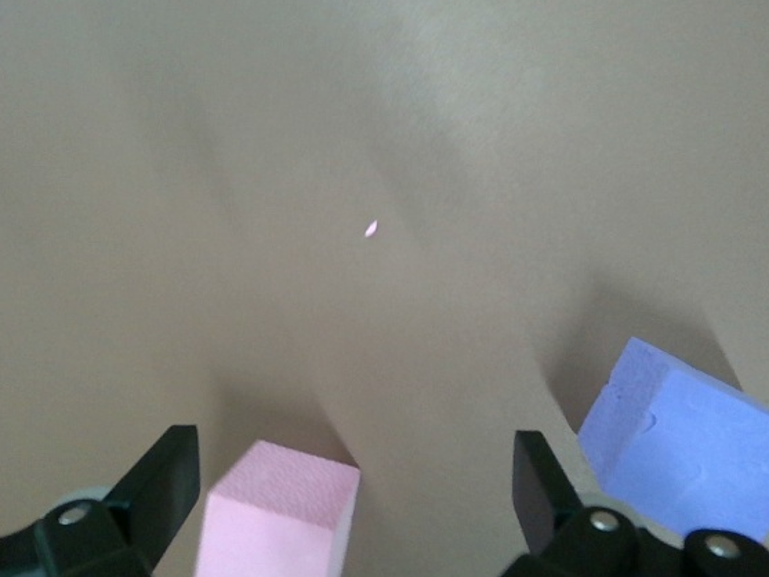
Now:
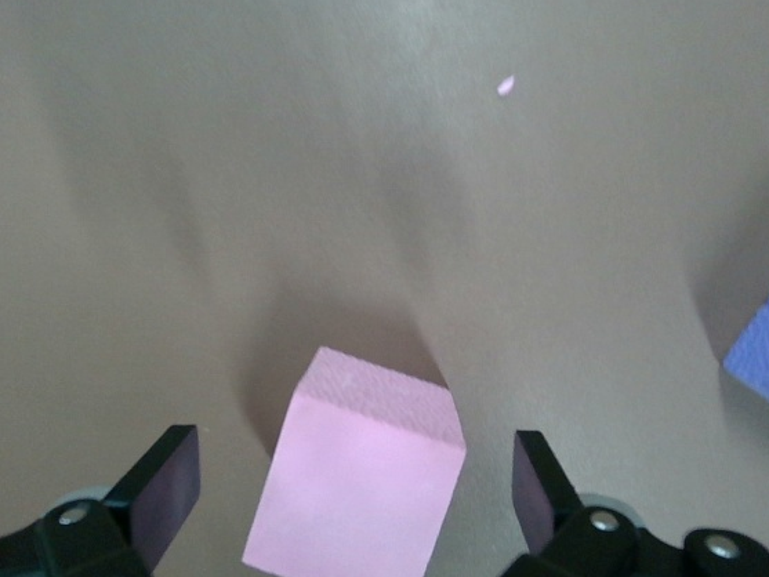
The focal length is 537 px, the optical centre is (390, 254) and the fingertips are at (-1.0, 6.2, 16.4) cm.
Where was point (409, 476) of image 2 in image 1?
[295, 551]
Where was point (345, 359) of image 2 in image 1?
[273, 450]
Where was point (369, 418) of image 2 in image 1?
[262, 510]
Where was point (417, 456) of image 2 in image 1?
[297, 536]
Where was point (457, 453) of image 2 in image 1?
[327, 532]
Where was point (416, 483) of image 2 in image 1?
[300, 556]
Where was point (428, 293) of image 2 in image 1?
[332, 387]
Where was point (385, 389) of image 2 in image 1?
[294, 477]
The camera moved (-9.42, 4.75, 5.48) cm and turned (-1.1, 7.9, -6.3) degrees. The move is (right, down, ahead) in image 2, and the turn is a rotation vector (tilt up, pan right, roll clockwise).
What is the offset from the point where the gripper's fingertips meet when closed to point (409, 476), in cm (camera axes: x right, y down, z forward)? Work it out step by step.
Match in image 1: (295, 551)
Lens distortion: small
Without the rotation = (295, 551) rotated by (1.1, -7.9, 6.3) degrees = (185, 532)
Shift in x = 185 − 409 = -224 px
Pixels from centre = 185 − 390 = -205 px
Depth = (focal length × move right − pixels from centre × move ahead) / shift = (537 × (-9.42) − (-205) × 5.48) / (-224) = (-5058.54 − (-1123.4)) / (-224) = -3935.14 / (-224) = 17.6 cm
Right of the camera = (x − centre x) × depth / focal length = (409 − 390) × 17.6 / 537 = 0.6 cm
Down from the camera = (y − centre y) × depth / focal length = (476 − 254) × 17.6 / 537 = 7.3 cm
Offset = (right, down, depth) − fingertips = (0.6, 7.3, 17.6) − (-1.0, 6.2, 16.4) = (1.6, 1.1, 1.2) cm
Is that point where the fingertips would close? maybe
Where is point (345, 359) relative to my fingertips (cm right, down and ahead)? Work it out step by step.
Match in image 1: (273, 450)
Lens distortion: small
Without the rotation = (273, 450) rotated by (1.1, -7.9, 6.3) degrees = (172, 428)
Shift in x = 172 − 345 = -173 px
Pixels from centre = 172 − 390 = -218 px
Depth = (focal length × move right − pixels from centre × move ahead) / shift = (537 × (-9.42) − (-218) × 5.48) / (-173) = (-5058.54 − (-1194.64)) / (-173) = -3863.9 / (-173) = 22.3 cm
Right of the camera = (x − centre x) × depth / focal length = (345 − 390) × 22.3 / 537 = -1.9 cm
Down from the camera = (y − centre y) × depth / focal length = (359 − 254) × 22.3 / 537 = 4.4 cm
Offset = (right, down, depth) − fingertips = (-1.9, 4.4, 22.3) − (-1.0, 6.2, 16.4) = (-0.9, -1.8, 5.9) cm
Is that point where the fingertips would close? no
